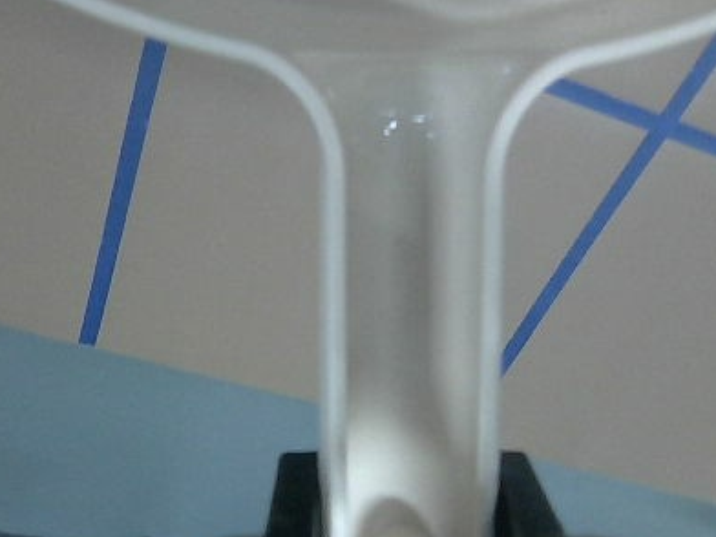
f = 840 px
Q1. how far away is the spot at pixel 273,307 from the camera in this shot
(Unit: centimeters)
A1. around 45.4 cm

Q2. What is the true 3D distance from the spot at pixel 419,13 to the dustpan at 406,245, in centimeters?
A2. around 6.6 cm

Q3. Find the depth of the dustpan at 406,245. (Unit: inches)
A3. around 5.8 in

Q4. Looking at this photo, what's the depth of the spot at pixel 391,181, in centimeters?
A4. around 14.8 cm

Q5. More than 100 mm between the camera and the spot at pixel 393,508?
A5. yep

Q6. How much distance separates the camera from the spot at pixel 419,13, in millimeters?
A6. around 188 mm

